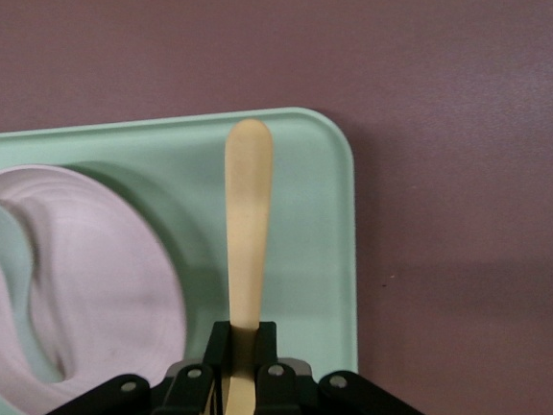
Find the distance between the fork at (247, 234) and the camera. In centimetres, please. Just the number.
13.9
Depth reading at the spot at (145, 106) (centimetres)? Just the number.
23.7
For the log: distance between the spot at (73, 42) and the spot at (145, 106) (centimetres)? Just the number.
6.6
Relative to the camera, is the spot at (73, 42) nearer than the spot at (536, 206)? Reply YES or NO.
NO.
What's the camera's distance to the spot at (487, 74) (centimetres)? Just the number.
19.3
